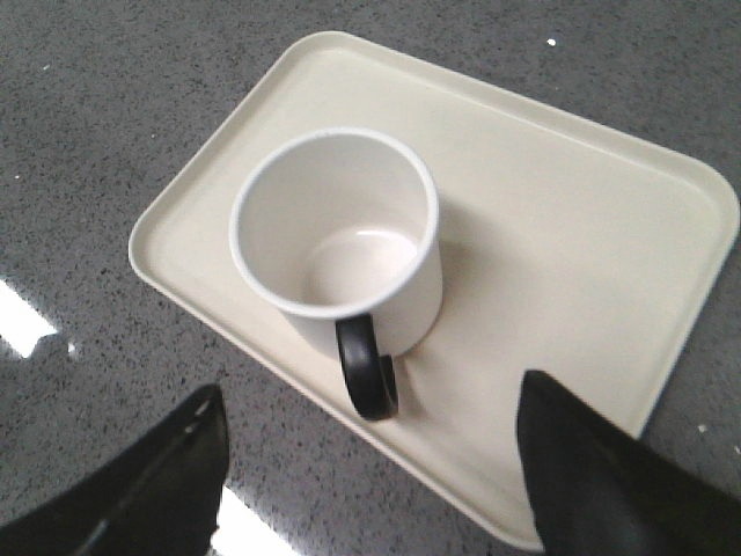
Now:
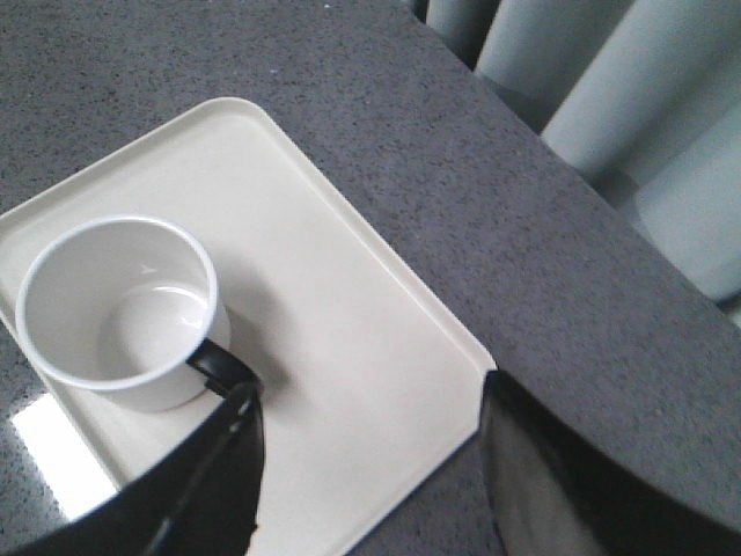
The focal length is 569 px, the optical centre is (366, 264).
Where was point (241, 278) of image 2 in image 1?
hidden
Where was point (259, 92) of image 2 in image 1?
[333, 26]
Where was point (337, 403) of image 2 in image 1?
[545, 272]
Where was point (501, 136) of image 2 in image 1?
out of view
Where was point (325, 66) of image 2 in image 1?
out of view
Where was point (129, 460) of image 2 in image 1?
hidden
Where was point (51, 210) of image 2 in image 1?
[184, 197]
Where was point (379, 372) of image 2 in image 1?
[577, 227]
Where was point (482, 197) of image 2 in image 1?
[607, 27]
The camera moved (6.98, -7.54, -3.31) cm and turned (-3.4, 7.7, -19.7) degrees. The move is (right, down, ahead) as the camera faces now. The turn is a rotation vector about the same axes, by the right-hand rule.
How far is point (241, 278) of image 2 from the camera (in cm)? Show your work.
Match in image 1: hidden, so can't triangulate
Depth ≈ 38.3 cm
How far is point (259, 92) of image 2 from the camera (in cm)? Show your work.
Match in image 1: (333, 26)
Lens distortion: small
With the camera's turn undone = (333, 26) rotated by (3.4, -7.7, 19.7) degrees = (346, -26)
Shift in y = -26 − 92 = -118 px
Pixels from centre = -26 − 264 = -290 px
Depth = (focal length × move down − pixels from centre × move ahead) / shift = (569 × (-7.54) − (-290) × (-3.31)) / (-118) = (-4290.26 − 959.9) / (-118) = -5250.16 / (-118) = 44.5 cm
